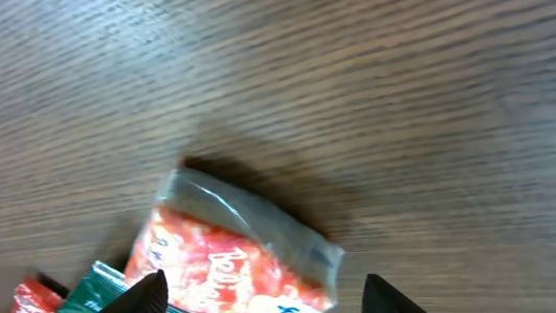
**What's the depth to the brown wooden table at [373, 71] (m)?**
0.098 m

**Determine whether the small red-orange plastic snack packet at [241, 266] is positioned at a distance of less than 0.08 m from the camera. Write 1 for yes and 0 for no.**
0

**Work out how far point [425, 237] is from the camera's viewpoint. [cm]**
12.5 cm

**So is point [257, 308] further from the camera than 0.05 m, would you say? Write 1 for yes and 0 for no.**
1

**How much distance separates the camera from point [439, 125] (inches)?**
4.0 in

